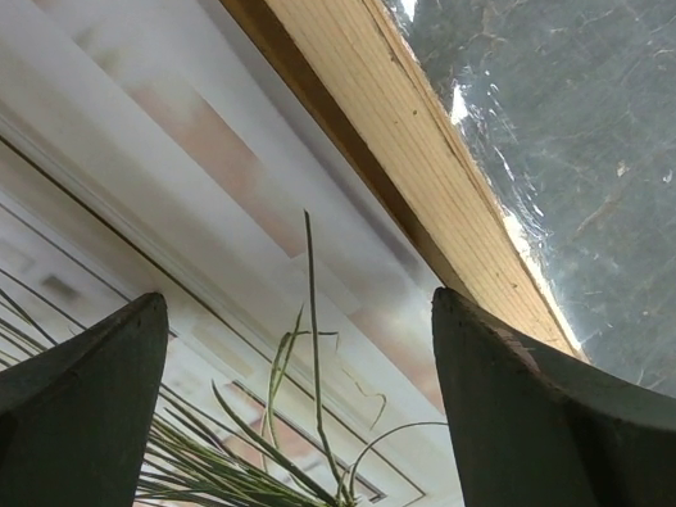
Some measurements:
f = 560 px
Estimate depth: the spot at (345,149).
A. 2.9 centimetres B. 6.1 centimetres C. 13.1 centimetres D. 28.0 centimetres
C
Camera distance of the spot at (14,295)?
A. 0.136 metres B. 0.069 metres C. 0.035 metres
A
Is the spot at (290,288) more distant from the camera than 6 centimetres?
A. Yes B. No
A
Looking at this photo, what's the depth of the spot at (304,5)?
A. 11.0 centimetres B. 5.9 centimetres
A
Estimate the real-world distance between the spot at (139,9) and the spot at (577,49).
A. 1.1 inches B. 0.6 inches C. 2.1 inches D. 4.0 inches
D
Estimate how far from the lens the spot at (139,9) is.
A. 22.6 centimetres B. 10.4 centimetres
B
